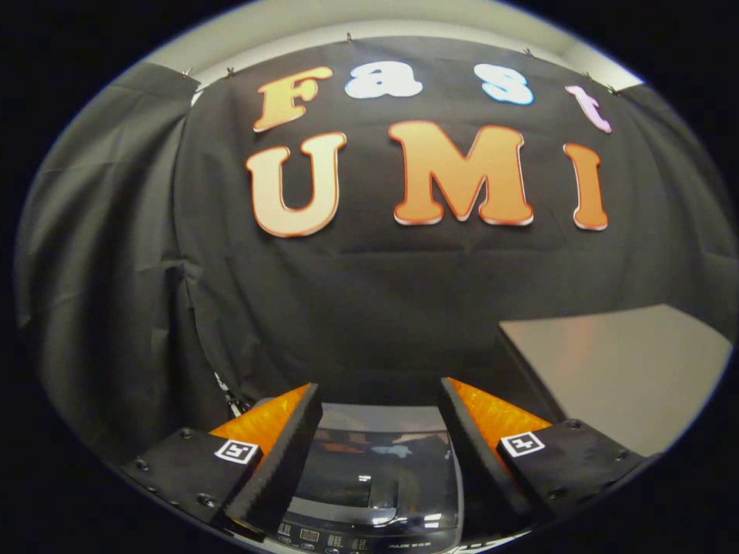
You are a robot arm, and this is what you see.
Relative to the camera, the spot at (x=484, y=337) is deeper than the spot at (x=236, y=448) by 22.0 in.
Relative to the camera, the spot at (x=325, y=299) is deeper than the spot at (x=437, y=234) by 3.7 in.
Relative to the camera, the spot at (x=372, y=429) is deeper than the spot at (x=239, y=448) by 11.3 in.
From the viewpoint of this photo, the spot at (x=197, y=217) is 26.5 in away.
